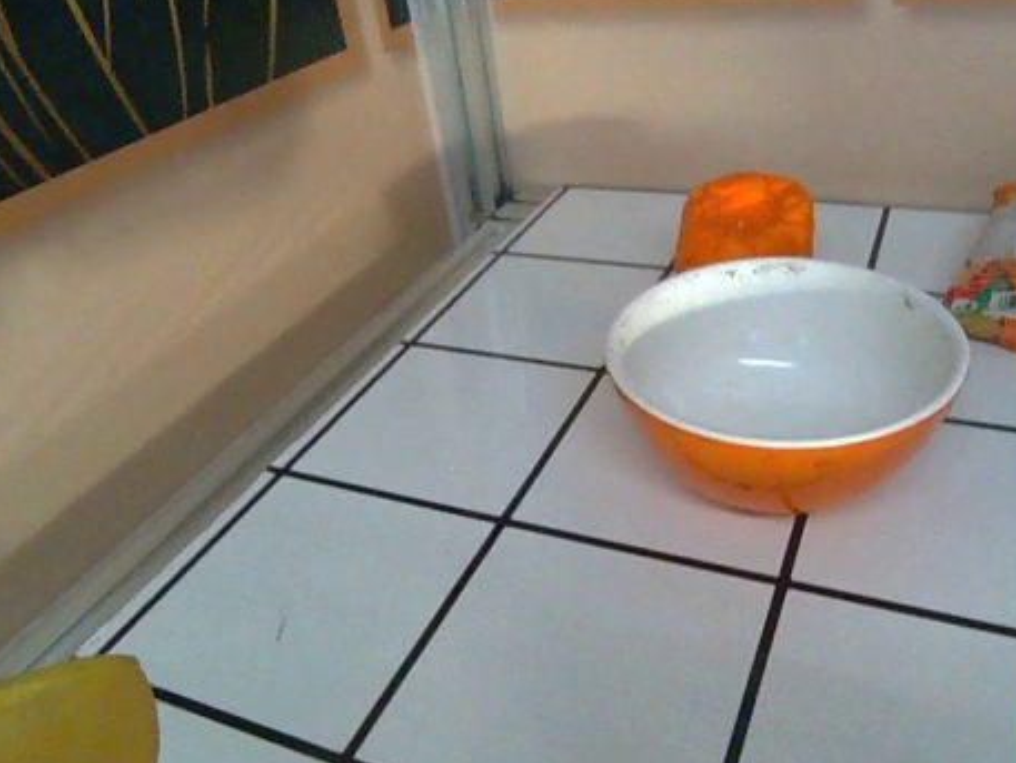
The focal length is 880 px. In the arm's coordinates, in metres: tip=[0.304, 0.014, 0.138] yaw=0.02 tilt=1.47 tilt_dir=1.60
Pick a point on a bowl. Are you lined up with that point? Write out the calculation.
Bowl: at (788, 379)
Where the gripper would land, going straight down: below the image
Offset right in the image ≈ 0.069 m
Offset up in the image ≈ 0.215 m
Image right, in the arm's axes = (cos(yaw), sin(yaw)) = (cos(0.02), sin(0.02)) = (1.000, 0.020)
Image up, in the arm's axes = (-sin(yaw), cos(yaw)) = (-0.020, 1.000)
Move = offset right · image right + offset up · image up = 0.069 · (1.000, 0.020) + 0.215 · (-0.020, 1.000) = (0.065, 0.216) m
Target = tip + move = (0.304, 0.014) + (0.065, 0.216) = (0.369, 0.230) m
Length of the move = √(0.065² + 0.216²) = 0.226 m
Lined up (within 0.02 m)? 0.226 ≥ 0.02, so no
